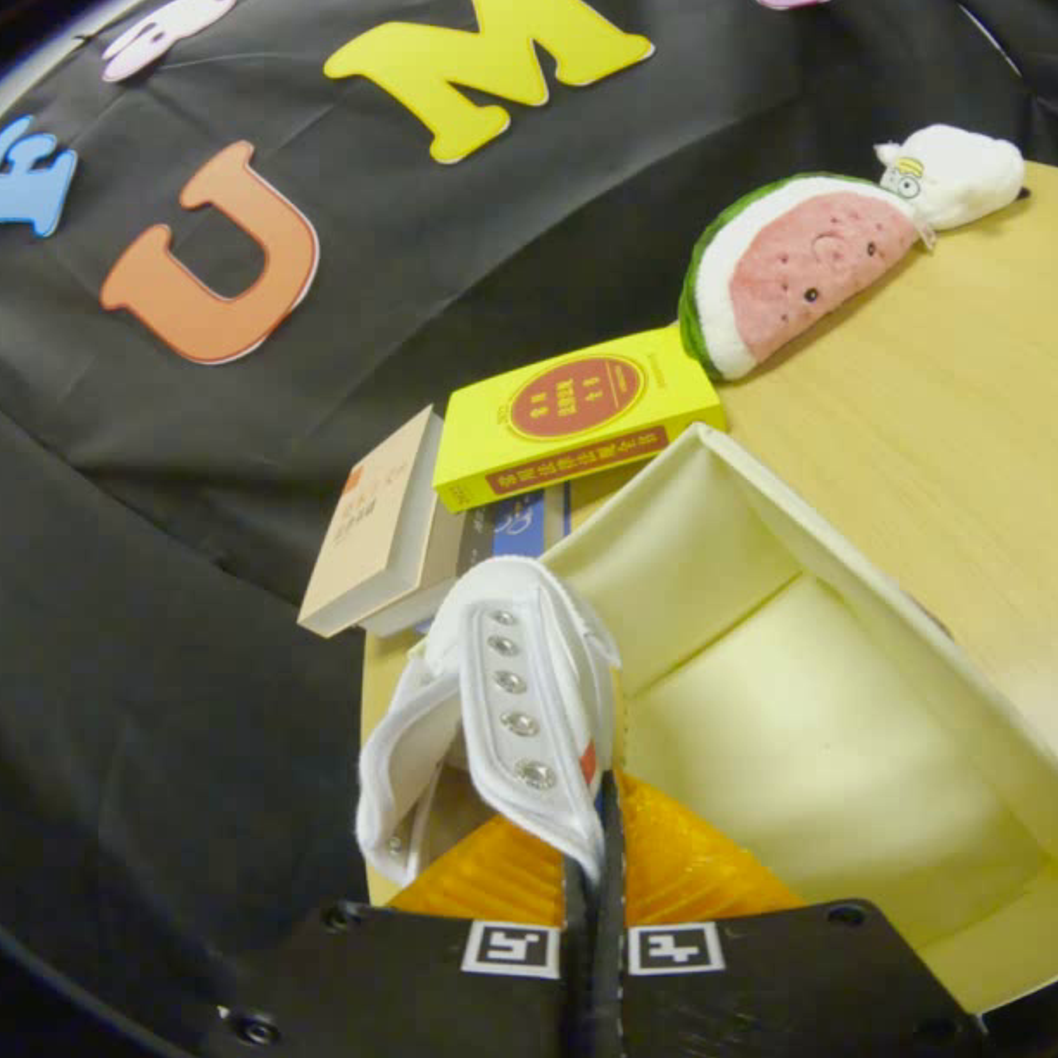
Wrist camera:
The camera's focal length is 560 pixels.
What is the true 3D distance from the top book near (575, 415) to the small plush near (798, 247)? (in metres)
Best guess: 0.273 m.
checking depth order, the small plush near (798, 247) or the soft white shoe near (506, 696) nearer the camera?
It looks like the soft white shoe is nearer.
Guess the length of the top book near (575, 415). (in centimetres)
Somewhere around 25.7 cm.
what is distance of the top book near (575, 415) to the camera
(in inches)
18.8 in or so.
